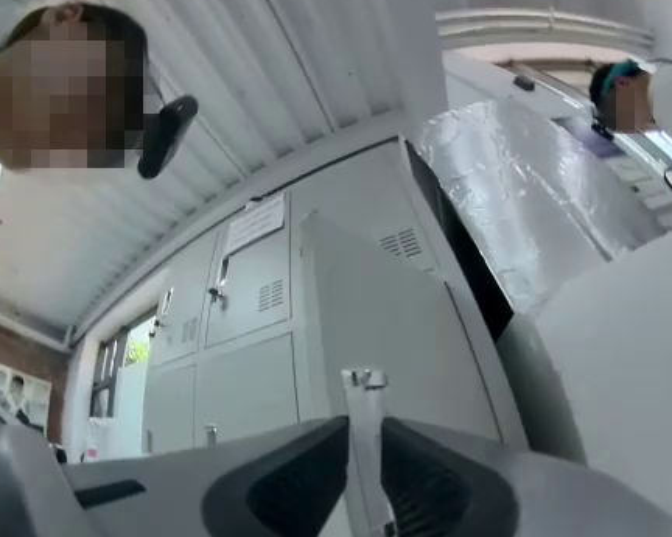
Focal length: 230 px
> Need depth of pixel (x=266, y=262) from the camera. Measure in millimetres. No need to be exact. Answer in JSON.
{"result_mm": 578}
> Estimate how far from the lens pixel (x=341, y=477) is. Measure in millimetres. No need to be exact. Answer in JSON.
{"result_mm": 86}
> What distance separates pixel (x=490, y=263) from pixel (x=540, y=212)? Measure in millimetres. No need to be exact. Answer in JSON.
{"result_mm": 170}
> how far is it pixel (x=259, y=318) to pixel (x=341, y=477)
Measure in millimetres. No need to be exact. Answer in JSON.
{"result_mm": 439}
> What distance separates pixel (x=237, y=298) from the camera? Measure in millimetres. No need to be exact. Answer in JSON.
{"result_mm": 559}
